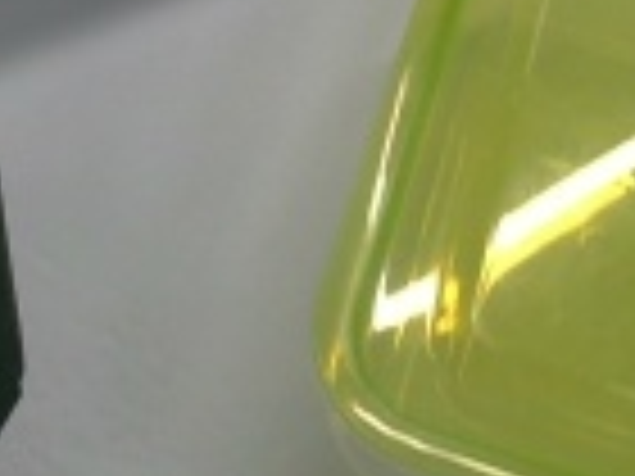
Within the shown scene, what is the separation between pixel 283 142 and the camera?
0.235 metres

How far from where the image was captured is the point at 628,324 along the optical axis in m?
0.174

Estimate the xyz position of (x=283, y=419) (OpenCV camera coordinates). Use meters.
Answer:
(-0.007, 0.038, 0.203)

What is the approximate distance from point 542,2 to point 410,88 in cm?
3.9

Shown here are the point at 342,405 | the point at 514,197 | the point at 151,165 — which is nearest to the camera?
the point at 342,405

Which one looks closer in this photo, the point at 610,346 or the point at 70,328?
the point at 610,346

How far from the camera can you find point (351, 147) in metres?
0.237

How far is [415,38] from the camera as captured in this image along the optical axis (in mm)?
191

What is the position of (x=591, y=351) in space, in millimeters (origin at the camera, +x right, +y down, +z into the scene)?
(47, 20, 170)

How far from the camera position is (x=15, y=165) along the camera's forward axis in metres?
0.225

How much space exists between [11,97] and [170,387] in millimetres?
82

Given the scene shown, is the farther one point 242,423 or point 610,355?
point 242,423

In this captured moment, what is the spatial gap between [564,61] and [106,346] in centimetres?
11.1

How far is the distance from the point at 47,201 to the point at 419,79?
0.090 metres

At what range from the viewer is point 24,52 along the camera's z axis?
0.786ft

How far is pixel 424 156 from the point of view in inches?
7.13

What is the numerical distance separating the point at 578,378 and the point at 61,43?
14.9cm

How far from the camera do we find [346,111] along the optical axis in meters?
0.241

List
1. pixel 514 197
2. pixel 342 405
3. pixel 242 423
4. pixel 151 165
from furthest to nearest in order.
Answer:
pixel 151 165 → pixel 242 423 → pixel 514 197 → pixel 342 405

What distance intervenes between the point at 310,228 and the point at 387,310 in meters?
0.062

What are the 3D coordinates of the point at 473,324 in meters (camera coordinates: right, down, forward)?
(0.027, 0.015, 0.169)

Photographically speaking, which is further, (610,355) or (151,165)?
(151,165)

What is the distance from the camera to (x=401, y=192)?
17.6 cm
